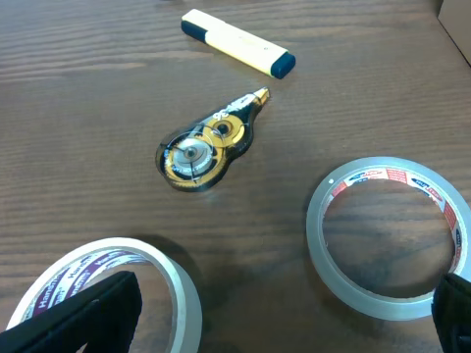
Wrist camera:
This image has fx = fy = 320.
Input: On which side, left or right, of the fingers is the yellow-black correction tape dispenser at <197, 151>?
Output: left
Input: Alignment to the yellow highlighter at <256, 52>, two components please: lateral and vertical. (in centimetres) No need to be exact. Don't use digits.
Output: left by two centimetres / up by five centimetres
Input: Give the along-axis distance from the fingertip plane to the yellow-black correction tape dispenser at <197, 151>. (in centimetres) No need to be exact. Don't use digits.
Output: thirteen centimetres
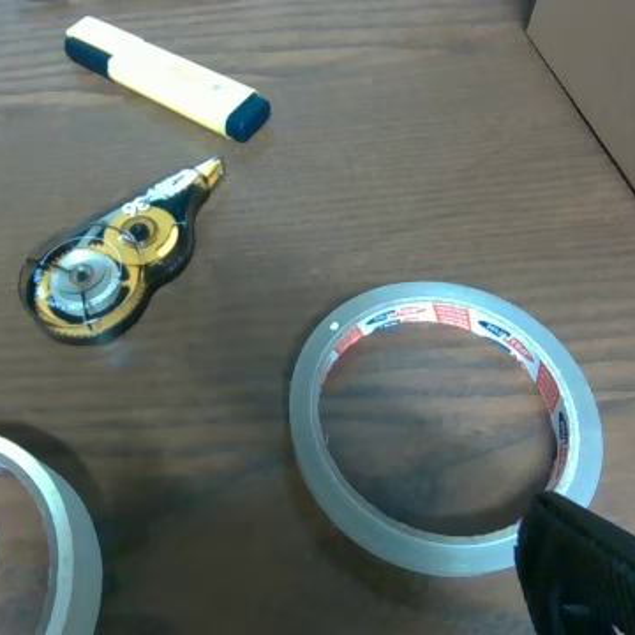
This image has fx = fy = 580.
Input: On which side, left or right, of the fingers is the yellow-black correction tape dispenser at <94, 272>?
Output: left
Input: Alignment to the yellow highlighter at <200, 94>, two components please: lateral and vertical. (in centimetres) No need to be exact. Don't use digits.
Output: left by two centimetres / up by five centimetres
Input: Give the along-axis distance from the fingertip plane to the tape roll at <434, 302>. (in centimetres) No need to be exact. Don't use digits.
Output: eleven centimetres
